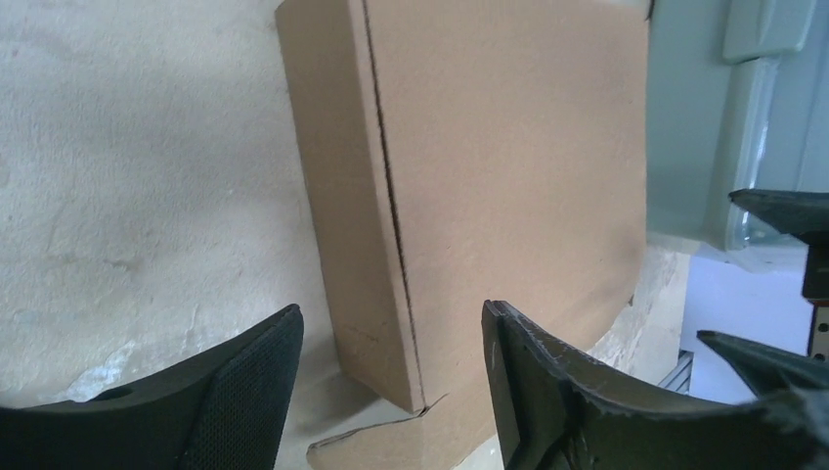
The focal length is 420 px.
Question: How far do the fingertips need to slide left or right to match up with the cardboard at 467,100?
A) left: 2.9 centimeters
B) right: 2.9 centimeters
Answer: B

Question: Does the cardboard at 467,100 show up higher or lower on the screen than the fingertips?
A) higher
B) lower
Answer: A

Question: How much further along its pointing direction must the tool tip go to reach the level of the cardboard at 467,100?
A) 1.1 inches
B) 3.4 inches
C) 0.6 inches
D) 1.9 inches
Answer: B

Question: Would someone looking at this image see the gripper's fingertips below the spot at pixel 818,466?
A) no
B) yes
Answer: A

